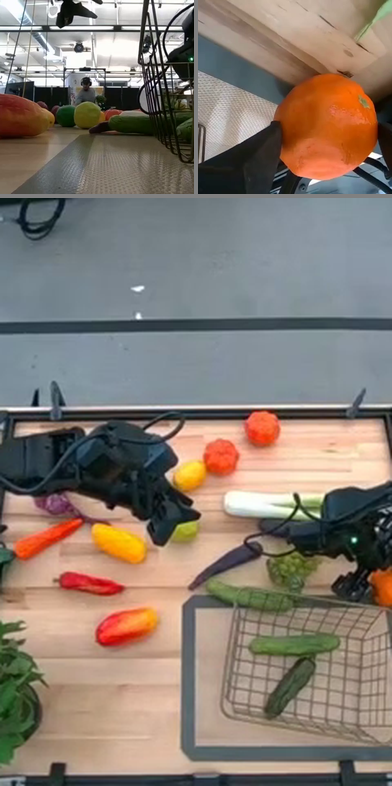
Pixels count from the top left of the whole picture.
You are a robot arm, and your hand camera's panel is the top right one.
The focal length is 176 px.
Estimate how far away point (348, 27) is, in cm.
10.6
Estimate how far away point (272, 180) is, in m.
0.088
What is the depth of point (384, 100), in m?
0.155
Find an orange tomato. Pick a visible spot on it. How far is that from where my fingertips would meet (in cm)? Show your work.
Where the fingertips would meet: at (333, 128), depth ≈ 10.9 cm
Orange tomato: at (328, 126), depth ≈ 9.2 cm
Forward = object depth - fingertip depth = 9.2 - 10.9 = -1.7 cm
Right of the fingertips ≈ -0.4 cm
Down from the fingertips ≈ -0.4 cm
Distance = √(forward² + right² + down²) = √((-1.7)² + (-0.4)² + (-0.4)²) = 1.8 cm
